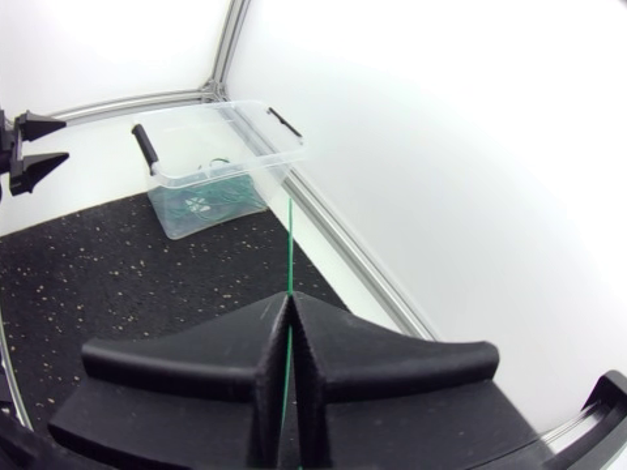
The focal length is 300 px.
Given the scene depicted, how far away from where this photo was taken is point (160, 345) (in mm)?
44

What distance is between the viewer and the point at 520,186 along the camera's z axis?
380mm

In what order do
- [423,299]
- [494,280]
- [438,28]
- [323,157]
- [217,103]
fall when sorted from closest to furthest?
[438,28]
[494,280]
[217,103]
[423,299]
[323,157]

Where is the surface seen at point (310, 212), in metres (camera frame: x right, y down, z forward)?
(-0.007, -0.053, 0.685)

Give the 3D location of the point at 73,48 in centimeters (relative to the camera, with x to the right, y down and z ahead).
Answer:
(-59.4, -46.3, 44.6)

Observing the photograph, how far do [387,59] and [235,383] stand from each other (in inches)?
22.23

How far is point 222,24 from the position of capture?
69.0cm

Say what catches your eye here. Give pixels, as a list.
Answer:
- tie [291, 248]

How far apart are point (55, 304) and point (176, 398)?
49.0cm

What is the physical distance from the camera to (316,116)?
0.633m

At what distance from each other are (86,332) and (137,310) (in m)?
0.095

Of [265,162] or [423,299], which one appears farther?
[423,299]

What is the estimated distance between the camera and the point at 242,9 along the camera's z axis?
64.9cm

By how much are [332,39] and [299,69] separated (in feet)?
0.394

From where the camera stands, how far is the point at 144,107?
2.334 ft

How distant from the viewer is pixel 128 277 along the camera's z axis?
419 mm

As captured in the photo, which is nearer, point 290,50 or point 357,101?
point 357,101

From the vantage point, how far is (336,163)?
0.641 m
